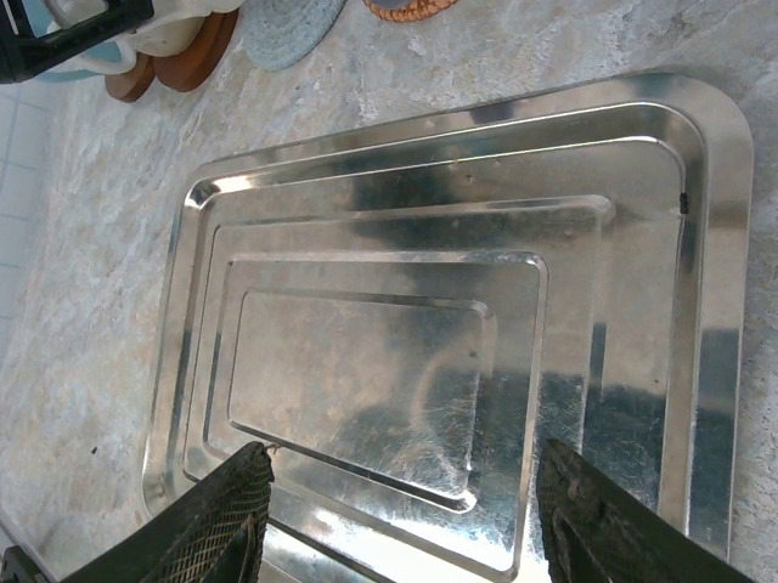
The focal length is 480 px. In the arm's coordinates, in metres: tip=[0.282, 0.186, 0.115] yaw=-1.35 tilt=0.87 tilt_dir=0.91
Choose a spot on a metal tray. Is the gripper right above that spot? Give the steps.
Metal tray: pixel (717, 244)
Going straight down, the gripper lands at: (571, 423)
Error right in the image ≈ 0.053 m
Error up in the image ≈ 0.059 m
Image right, in the arm's axes = (cos(yaw), sin(yaw)) = (cos(-1.35), sin(-1.35)) = (0.219, -0.976)
Image up, in the arm's axes = (-sin(yaw), cos(yaw)) = (0.976, 0.219)
Move = error right * image right + error up * image up = 0.053 * (0.219, -0.976) + 0.059 * (0.976, 0.219) = (0.069, -0.039) m
Target = tip + move = (0.282, 0.186) + (0.069, -0.039) = (0.351, 0.147) m
Distance to move = sqrt(0.069^2 + (-0.039)^2) = 0.079 m
Lined up (within 0.02 m)? 0.079 >= 0.02, so no
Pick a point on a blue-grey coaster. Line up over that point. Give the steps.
Blue-grey coaster: pixel (292, 30)
Going straight down, the gripper lands at: (571, 423)
Error right in the image ≈ -0.156 m
Error up in the image ≈ 0.238 m
Image right, in the arm's axes = (cos(yaw), sin(yaw)) = (cos(-1.35), sin(-1.35)) = (0.219, -0.976)
Image up, in the arm's axes = (-sin(yaw), cos(yaw)) = (0.976, 0.219)
Move = error right * image right + error up * image up = -0.156 * (0.219, -0.976) + 0.238 * (0.976, 0.219) = (0.198, 0.204) m
Target = tip + move = (0.282, 0.186) + (0.198, 0.204) = (0.480, 0.390) m
Distance to move = sqrt(0.198^2 + 0.204^2) = 0.284 m
Lined up before moving (within 0.02 m)? 0.284 >= 0.02, so no
